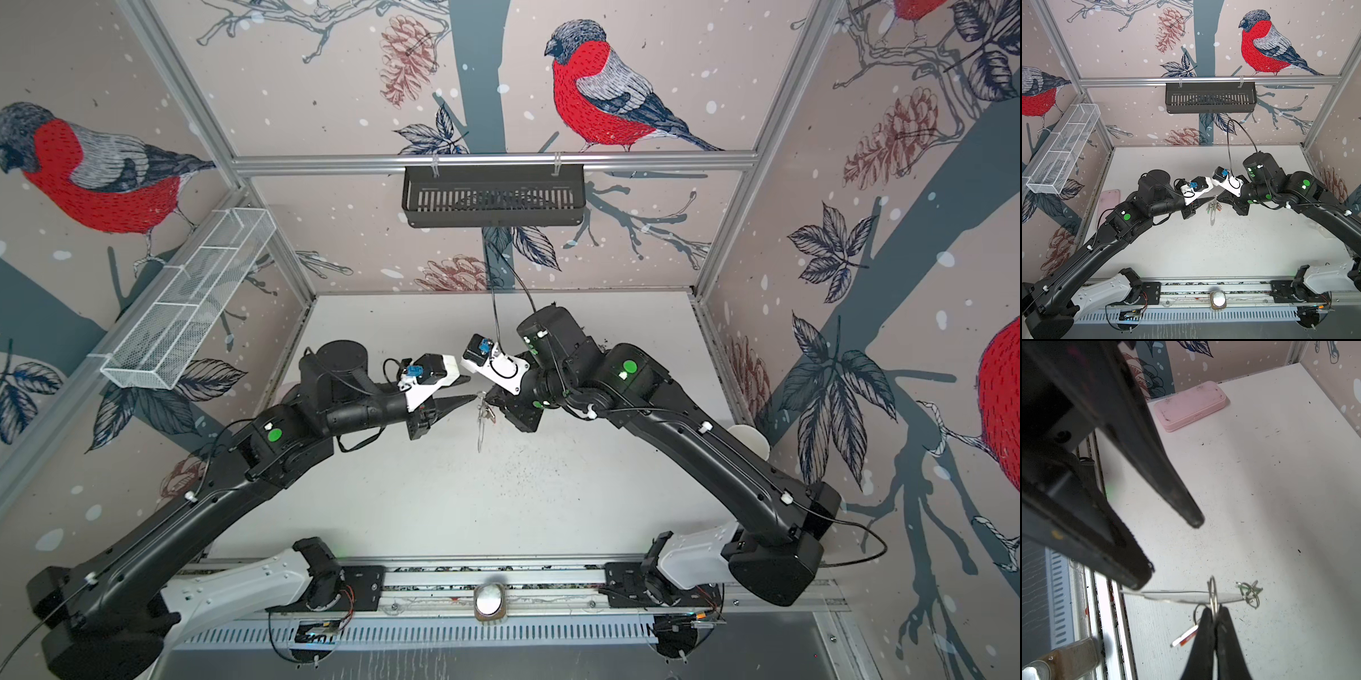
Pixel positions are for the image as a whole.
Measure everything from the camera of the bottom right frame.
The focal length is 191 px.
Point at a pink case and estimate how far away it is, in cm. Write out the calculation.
Position in the image: (1191, 405)
Opposite edges: (1158, 419), (1222, 390)
Span in the image = √((1222 − 1158)² + (419 − 390)²) = 70 px
Physical span ≈ 20.8 cm
Distance = focal length × physical span ÷ span in the image = 191 × 20.8 ÷ 70 = 56.8 cm
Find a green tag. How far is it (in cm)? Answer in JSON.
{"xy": [1250, 592], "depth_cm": 38.6}
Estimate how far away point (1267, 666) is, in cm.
34.6
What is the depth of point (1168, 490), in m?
0.060
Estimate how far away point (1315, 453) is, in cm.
52.6
